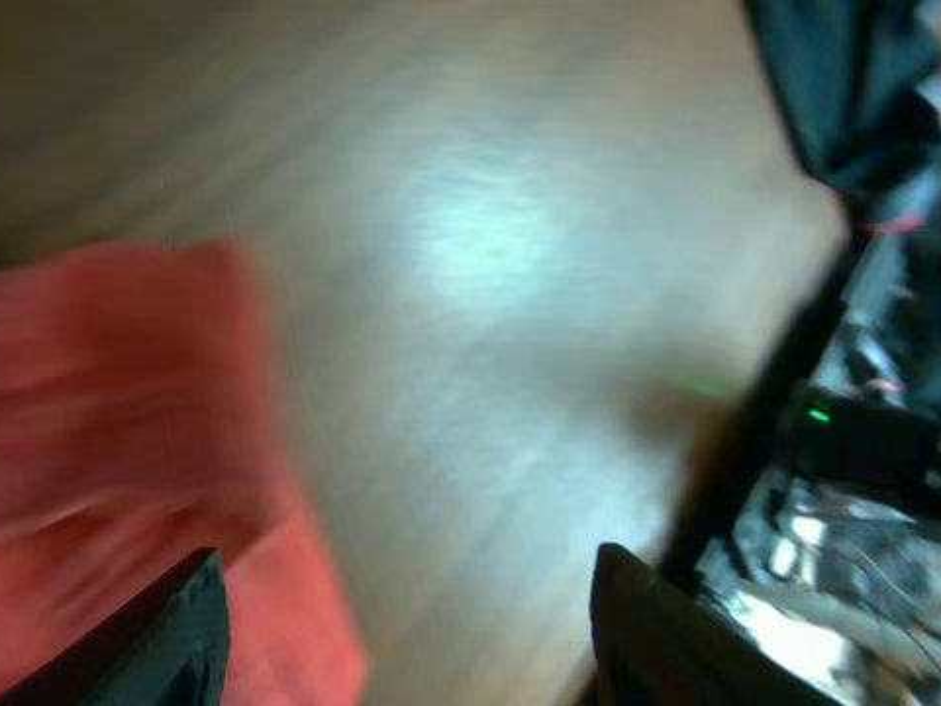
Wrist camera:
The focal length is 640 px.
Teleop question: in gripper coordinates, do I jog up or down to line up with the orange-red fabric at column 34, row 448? down
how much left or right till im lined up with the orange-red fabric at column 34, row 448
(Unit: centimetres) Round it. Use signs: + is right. -10
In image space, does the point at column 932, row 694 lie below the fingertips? yes
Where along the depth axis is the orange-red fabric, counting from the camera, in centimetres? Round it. 16
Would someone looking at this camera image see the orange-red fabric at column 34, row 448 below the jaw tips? no
